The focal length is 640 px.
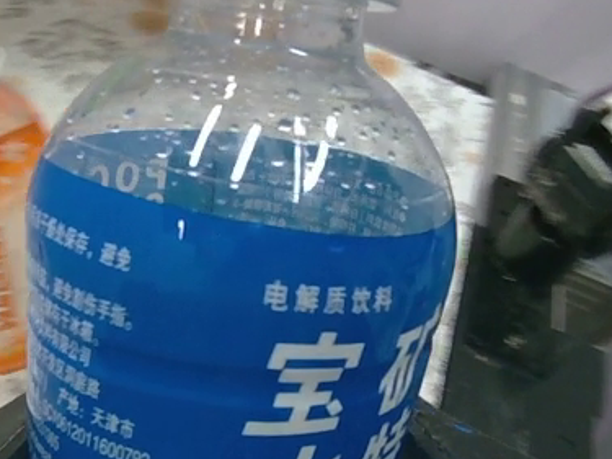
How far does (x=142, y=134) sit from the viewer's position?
0.069 meters

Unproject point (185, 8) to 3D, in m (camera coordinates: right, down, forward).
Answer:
(-0.015, -0.027, 0.080)

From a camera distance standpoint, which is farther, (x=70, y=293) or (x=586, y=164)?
(x=586, y=164)

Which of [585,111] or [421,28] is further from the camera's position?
[421,28]

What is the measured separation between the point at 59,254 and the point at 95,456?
0.024 meters

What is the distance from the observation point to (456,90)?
0.709m

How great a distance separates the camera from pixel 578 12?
712 mm

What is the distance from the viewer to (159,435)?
0.068 meters

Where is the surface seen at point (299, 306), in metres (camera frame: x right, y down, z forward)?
(-0.001, 0.008, 0.066)

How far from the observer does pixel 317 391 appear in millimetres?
71

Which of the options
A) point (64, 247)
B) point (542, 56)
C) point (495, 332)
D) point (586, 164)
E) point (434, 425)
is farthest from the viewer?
point (542, 56)

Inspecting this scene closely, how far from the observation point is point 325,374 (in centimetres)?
7.0

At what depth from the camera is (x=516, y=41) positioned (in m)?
0.745

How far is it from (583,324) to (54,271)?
21.52 inches

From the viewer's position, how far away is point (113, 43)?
23.27 inches

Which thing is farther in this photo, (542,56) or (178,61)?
(542,56)

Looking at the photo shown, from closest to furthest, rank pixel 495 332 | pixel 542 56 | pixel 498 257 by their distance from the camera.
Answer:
pixel 495 332
pixel 498 257
pixel 542 56

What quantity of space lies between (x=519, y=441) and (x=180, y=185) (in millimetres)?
449

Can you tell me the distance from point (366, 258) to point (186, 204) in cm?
2.0

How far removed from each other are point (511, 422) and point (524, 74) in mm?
443

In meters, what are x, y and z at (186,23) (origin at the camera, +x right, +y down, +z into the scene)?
(-0.015, -0.025, 0.080)

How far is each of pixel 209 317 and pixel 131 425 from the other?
0.016 metres

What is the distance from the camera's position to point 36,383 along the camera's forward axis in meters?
0.076
